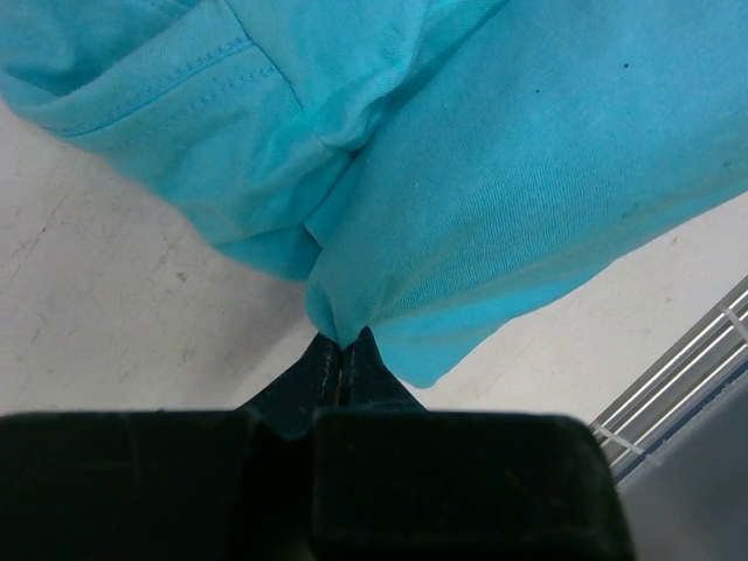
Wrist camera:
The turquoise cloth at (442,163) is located 6 cm from the end effector's fingertips.
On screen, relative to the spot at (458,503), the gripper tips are higher.
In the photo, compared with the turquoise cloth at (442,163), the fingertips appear lower.
